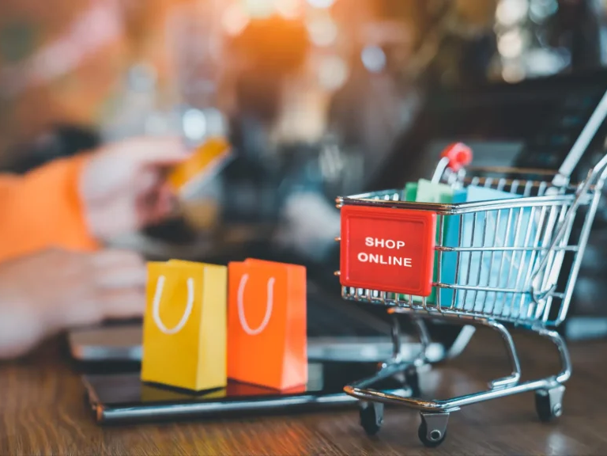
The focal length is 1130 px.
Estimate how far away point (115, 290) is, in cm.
63.6
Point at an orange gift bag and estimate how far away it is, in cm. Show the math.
Position in the image: (266, 324)
Opposite edges: (262, 260), (270, 387)
Size in the image = √((270 - 262)² + (387 - 260)²) = 127 px
Actual size ≈ 5.8 cm
Distance from the camera = focal length × actual size / size in the image = 1130 × 5.8 / 127 = 51.6 cm
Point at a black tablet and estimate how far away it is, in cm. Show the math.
Position in the image: (224, 400)
Opposite edges: (90, 403), (409, 389)
Size in the image = √((409 - 90)² + (403 - 389)²) = 319 px
Actual size ≈ 14.2 cm
Distance from the camera = focal length × actual size / size in the image = 1130 × 14.2 / 319 = 50.3 cm
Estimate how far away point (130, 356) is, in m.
0.56
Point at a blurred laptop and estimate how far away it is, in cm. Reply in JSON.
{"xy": [493, 142], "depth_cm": 67.9}
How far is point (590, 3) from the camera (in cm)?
71.9
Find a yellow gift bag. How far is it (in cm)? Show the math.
Position in the image: (185, 326)
Opposite edges: (185, 261), (185, 388)
Size in the image = 388 - 261 = 127 px
Actual size ≈ 5.7 cm
Distance from the camera = focal length × actual size / size in the image = 1130 × 5.7 / 127 = 50.7 cm
